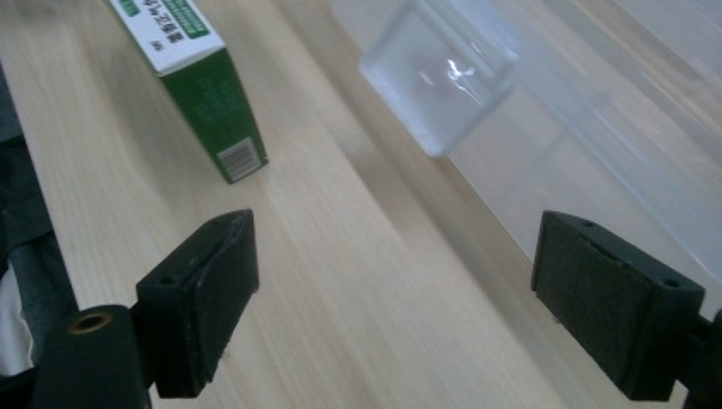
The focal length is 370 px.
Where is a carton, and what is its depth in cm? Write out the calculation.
Pixel: (200, 94)
Edge pixels: (170, 94), (229, 53)
Size in pixels = sqrt((229 - 170)**2 + (94 - 53)**2) = 72 px
Physical size ~ 2.7 cm
Distance from the camera = focal length * physical size / size in pixels = 370 * 2.7 / 72 = 13.9 cm
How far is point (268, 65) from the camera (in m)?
0.252
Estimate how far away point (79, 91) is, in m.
0.234
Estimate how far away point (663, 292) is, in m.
0.064
